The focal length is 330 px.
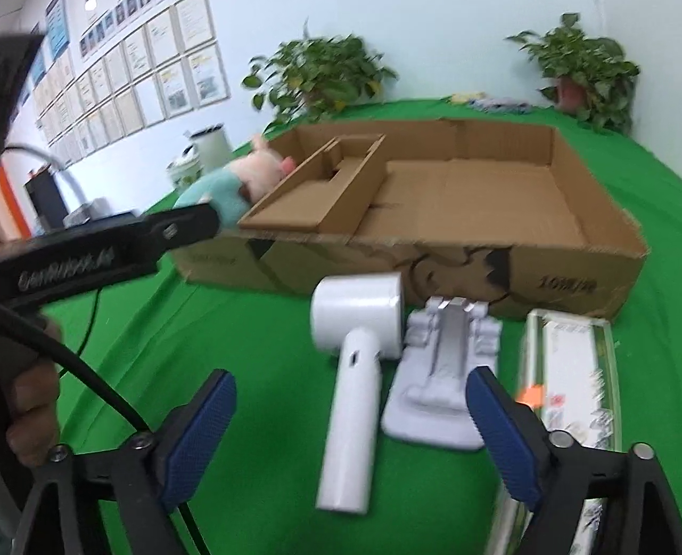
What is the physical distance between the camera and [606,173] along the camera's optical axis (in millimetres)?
425

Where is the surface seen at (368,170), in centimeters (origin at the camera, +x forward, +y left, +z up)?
(37.5, -3.3, 12.7)

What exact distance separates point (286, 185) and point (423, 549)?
13.61 inches

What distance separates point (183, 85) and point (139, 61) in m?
0.427

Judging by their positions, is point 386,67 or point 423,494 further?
point 386,67

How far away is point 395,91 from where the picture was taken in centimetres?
113.1

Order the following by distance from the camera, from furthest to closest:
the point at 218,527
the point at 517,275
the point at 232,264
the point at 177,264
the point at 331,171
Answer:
the point at 331,171 > the point at 177,264 > the point at 232,264 > the point at 517,275 > the point at 218,527

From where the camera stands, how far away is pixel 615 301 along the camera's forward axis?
0.180 metres

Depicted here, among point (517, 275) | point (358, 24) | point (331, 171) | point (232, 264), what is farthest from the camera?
point (358, 24)

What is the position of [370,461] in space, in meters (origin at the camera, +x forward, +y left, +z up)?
(0.151, -0.015, -0.096)

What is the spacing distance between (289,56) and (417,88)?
50.2 centimetres

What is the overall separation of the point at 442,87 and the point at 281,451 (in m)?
1.284

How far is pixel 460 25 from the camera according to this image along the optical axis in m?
0.871

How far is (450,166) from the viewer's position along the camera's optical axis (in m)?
0.466

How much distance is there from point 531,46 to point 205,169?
113.5cm

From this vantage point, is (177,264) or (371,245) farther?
(177,264)

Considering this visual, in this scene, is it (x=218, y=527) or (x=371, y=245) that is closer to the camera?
(x=218, y=527)

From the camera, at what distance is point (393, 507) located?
0.143m

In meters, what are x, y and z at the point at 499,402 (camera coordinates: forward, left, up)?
(0.083, -0.046, -0.037)

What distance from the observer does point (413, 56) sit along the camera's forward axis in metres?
1.012

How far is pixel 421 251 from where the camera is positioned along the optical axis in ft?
0.701

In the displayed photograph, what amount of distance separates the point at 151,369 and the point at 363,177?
11.59 inches

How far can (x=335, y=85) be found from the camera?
918mm
